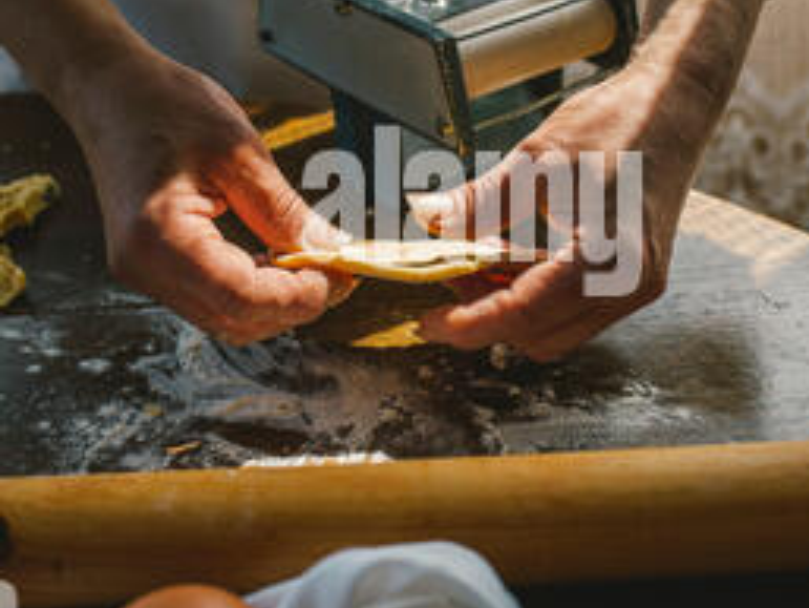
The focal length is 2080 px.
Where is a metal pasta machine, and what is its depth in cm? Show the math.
Position in the image: (445, 29)
Edge pixels: (259, 29), (634, 33)
Apparent span = sqrt((634 - 259)^2 + (33 - 29)^2) = 375 px
Physical span: about 16.8 cm
Distance from the camera = focal length * physical span / apparent span = 2080 * 16.8 / 375 = 93.2 cm
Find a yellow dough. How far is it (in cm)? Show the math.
Position in the image: (398, 259)
Edge pixels: (275, 259), (505, 256)
Apparent span = sqrt((505 - 275)^2 + (259 - 256)^2) = 230 px
Physical span: about 9.7 cm
Distance from the camera = focal length * physical span / apparent span = 2080 * 9.7 / 230 = 87.7 cm
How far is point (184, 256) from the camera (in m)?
0.849
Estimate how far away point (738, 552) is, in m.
0.764
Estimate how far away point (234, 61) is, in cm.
108.4
